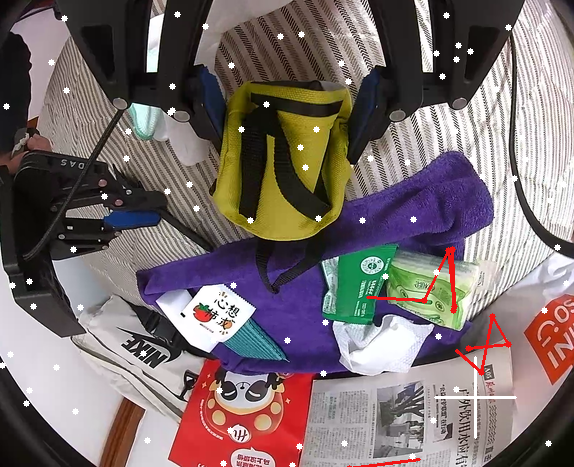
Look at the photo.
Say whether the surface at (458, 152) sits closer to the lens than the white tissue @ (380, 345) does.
Yep.
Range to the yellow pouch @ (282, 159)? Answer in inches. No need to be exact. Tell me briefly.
Roughly 3 inches.
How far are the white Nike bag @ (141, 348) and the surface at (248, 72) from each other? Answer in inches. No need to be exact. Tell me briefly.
About 19 inches.
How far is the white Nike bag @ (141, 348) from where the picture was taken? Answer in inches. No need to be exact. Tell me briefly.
About 13 inches.
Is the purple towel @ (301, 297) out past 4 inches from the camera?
Yep.
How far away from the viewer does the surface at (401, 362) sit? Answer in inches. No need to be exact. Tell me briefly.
Looks like 8 inches.
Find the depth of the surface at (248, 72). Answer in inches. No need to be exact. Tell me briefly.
Looks like 4 inches.
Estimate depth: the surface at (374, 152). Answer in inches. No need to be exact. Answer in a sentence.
It's roughly 5 inches from the lens.
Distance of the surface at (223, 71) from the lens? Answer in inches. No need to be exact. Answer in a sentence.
The depth is 4 inches.
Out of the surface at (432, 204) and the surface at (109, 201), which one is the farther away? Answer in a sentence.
The surface at (109, 201), it's more distant.
